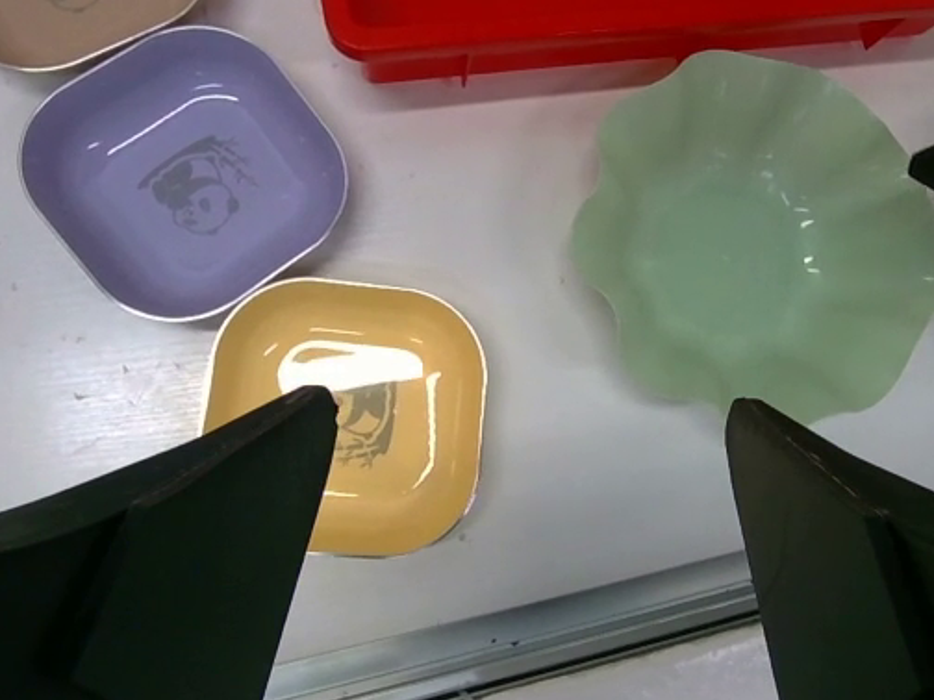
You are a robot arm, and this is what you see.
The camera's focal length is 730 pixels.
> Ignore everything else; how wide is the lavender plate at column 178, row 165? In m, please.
Just about 0.14 m.
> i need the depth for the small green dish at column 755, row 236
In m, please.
It's about 0.48 m away.
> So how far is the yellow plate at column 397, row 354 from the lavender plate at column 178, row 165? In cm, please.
That's roughly 16 cm.
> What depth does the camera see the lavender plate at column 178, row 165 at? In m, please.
The lavender plate at column 178, row 165 sits about 0.41 m away.
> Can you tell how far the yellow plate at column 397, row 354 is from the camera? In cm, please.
That's 42 cm.
